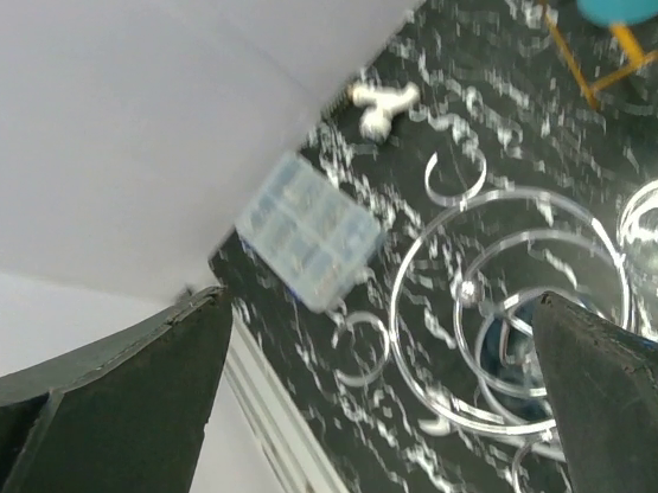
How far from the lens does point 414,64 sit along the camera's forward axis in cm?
69.1

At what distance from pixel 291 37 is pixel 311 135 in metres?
0.152

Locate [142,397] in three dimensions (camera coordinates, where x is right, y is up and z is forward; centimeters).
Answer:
(-3.5, -2.9, 10.2)

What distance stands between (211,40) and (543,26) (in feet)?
1.304

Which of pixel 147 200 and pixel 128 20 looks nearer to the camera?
pixel 128 20

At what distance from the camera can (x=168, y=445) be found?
114mm

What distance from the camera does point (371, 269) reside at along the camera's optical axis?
644 millimetres

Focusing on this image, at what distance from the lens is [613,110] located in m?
0.516

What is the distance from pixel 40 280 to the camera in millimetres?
705

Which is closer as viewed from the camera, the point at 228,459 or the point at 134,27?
the point at 134,27

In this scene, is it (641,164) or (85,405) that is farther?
(641,164)

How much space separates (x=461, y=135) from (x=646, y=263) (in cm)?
26.2

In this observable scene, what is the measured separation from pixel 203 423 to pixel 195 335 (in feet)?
0.083

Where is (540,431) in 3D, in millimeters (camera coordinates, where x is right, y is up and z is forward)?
(205, -180, 477)

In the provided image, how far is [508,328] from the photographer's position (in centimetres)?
52.4

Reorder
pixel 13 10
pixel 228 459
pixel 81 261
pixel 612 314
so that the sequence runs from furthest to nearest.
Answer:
pixel 81 261
pixel 228 459
pixel 13 10
pixel 612 314

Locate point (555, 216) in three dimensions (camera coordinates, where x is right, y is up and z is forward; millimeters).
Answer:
(243, 32, 525)

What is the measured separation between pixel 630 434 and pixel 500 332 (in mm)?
464

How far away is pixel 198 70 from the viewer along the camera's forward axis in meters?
0.631

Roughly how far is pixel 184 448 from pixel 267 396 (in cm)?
59.4

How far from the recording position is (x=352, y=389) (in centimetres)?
61.7

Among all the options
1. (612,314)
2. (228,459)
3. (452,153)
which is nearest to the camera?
(612,314)

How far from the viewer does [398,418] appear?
571 millimetres
